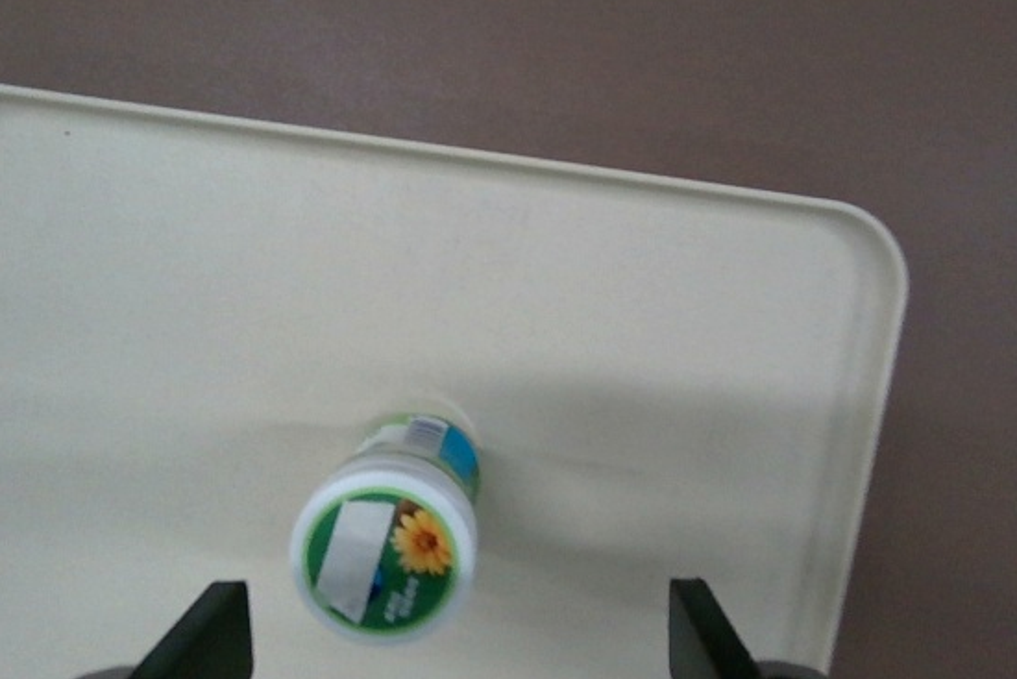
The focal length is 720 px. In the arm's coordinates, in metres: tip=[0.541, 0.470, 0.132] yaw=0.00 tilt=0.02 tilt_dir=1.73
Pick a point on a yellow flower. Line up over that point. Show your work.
Yellow flower: pixel (418, 537)
Going straight down, the gripper lands at: (486, 433)
Offset right in the image ≈ -0.017 m
Offset up in the image ≈ -0.009 m
Image right, in the arm's axes = (cos(yaw), sin(yaw)) = (cos(0.00), sin(0.00)) = (1.000, 0.000)
Image up, in the arm's axes = (-sin(yaw), cos(yaw)) = (0.000, 1.000)
Move = offset right × image right + offset up × image up = -0.017 × (1.000, 0.000) + (-0.009) × (0.000, 1.000) = (-0.017, -0.009) m
New position = tip + move = (0.541, 0.470) + (-0.017, -0.009) = (0.524, 0.461) m
Length of the move = √((-0.017)² + (-0.009)²) = 0.019 m
Lined up before moving (within 0.02 m)? 0.019 < 0.02, so yes
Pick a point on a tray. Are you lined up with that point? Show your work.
Tray: pixel (172, 306)
Going straight down, the gripper lands at: (486, 433)
Offset right in the image ≈ -0.124 m
Offset up in the image ≈ 0.055 m
Image right, in the arm's axes = (cos(yaw), sin(yaw)) = (cos(0.00), sin(0.00)) = (1.000, 0.000)
Image up, in the arm's axes = (-sin(yaw), cos(yaw)) = (0.000, 1.000)
Move = offset right × image right + offset up × image up = -0.124 × (1.000, 0.000) + 0.055 × (0.000, 1.000) = (-0.124, 0.055) m
New position = tip + move = (0.541, 0.470) + (-0.124, 0.055) = (0.417, 0.525) m
Length of the move = √((-0.124)² + 0.055²) = 0.136 m
Lined up (within 0.02 m)? 0.136 ≥ 0.02, so no
